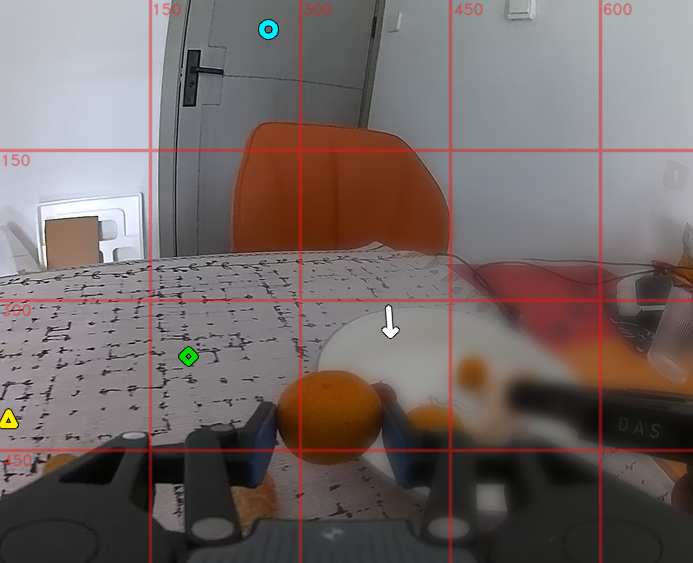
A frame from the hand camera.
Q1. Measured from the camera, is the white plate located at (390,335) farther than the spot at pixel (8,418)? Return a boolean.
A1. True

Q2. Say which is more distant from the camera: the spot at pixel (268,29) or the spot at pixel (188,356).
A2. The spot at pixel (268,29)

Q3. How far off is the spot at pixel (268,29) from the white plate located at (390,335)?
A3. 60.3 inches

